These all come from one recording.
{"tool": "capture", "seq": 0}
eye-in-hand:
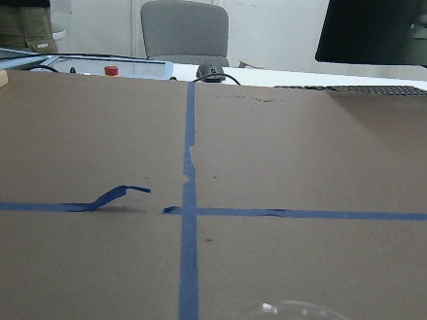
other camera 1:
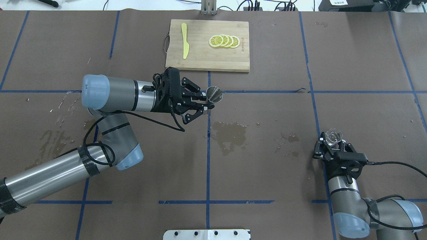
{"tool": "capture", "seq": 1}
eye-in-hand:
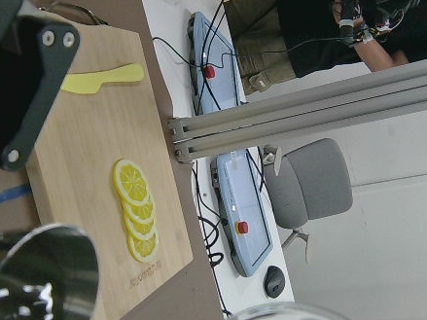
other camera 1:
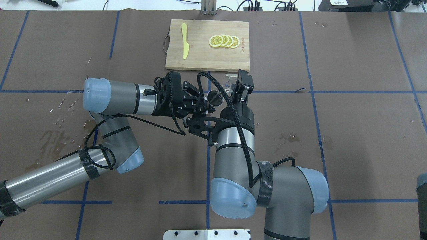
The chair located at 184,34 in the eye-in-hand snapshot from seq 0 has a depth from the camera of 2.160 metres.
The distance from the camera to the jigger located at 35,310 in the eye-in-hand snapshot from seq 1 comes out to 0.157 metres.
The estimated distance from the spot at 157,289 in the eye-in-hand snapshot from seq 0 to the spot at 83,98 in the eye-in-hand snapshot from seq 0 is 0.374 metres.
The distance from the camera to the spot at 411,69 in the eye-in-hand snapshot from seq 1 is 0.544 metres.
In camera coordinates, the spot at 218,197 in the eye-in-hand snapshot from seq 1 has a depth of 1.041 metres.
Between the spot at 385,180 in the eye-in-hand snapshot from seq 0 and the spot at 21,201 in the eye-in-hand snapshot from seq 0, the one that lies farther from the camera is the spot at 385,180 in the eye-in-hand snapshot from seq 0.
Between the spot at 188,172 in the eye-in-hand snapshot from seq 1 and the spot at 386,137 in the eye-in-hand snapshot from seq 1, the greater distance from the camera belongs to the spot at 386,137 in the eye-in-hand snapshot from seq 1.
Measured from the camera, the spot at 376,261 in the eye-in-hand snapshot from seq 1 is 2.550 metres away.
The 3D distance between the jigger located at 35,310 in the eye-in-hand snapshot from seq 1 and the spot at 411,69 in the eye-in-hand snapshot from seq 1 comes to 0.520 metres.
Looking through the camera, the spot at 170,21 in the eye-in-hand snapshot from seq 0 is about 2.114 metres away.
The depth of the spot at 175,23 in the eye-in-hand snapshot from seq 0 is 2.128 metres.
